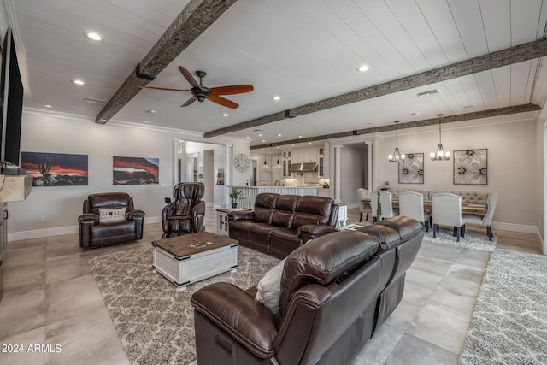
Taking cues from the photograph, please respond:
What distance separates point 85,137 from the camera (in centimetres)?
578

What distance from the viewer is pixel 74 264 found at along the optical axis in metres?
3.55

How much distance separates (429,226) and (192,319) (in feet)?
19.3

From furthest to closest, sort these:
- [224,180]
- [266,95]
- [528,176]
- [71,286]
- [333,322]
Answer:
1. [224,180]
2. [528,176]
3. [266,95]
4. [71,286]
5. [333,322]

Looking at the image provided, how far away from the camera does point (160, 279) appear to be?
3.02 meters

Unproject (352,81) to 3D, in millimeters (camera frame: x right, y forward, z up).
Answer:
(1250, 3809, 1594)

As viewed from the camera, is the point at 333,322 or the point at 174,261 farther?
the point at 174,261

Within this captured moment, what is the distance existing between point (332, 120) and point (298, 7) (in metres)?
4.54

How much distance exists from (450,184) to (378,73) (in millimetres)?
4861

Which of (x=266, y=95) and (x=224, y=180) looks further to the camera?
(x=224, y=180)

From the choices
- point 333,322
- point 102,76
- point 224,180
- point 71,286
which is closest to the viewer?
point 333,322

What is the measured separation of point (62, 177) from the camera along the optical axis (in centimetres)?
546

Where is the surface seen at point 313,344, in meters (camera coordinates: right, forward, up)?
(0.16, 0.98, -0.66)

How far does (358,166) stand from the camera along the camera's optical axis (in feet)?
33.8

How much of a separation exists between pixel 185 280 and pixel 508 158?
758 centimetres

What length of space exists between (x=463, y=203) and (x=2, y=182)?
748 cm

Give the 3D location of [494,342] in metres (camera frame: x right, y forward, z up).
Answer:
(1.76, 1.92, -1.27)

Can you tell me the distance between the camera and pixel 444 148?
22.1 ft

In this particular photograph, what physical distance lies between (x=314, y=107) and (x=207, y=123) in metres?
3.20

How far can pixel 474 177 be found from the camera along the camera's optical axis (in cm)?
627

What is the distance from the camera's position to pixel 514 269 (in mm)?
3369

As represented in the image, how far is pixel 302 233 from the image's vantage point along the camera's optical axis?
11.1 feet

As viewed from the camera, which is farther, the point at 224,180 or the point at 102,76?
the point at 224,180
